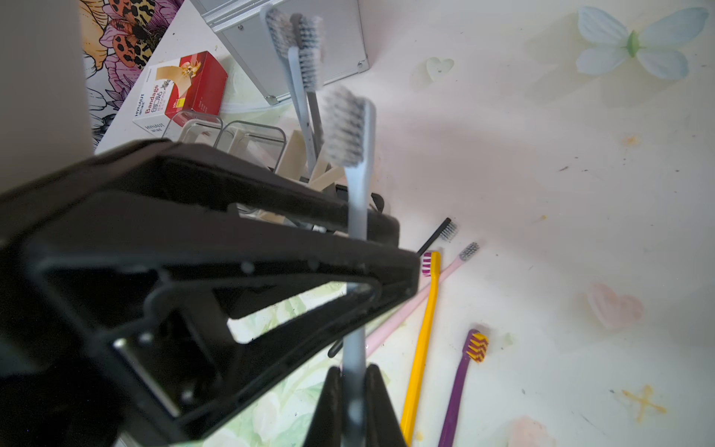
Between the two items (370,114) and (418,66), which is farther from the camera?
(418,66)

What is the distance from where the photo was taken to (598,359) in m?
0.208

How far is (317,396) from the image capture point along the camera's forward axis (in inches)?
10.39

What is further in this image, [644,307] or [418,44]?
[418,44]

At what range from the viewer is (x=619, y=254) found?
0.727 ft

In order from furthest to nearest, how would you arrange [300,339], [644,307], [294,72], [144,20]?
[144,20], [644,307], [294,72], [300,339]

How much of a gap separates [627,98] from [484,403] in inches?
12.26

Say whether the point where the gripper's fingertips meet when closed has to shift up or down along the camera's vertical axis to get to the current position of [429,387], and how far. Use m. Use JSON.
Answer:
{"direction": "down", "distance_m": 0.086}

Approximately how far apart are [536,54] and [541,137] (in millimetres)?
101

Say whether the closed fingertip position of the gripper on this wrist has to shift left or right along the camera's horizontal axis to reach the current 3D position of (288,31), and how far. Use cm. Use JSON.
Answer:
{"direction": "left", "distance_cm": 3.2}

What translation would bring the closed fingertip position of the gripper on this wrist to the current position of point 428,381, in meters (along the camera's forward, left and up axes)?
(0.144, -0.074, -0.081)

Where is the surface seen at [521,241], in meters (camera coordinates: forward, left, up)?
(0.246, -0.168, -0.007)

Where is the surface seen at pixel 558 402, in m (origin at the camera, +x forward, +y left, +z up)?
(0.208, -0.174, -0.131)

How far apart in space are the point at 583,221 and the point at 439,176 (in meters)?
0.137

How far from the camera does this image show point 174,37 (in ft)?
1.747

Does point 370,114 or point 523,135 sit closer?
point 370,114

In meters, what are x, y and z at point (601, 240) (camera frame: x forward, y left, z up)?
(0.227, -0.229, -0.006)

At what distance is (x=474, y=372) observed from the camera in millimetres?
230

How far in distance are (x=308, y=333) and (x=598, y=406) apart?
26.5 cm

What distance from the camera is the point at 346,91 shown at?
0.076 meters

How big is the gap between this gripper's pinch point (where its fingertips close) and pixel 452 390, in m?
0.184

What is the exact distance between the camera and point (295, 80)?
0.459ft

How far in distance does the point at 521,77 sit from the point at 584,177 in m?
0.128

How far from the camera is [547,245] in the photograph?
239 millimetres

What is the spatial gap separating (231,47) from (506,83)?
1.078ft

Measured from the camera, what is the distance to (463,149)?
0.285m

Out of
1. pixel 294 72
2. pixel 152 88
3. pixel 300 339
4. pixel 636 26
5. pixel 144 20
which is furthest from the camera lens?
pixel 144 20
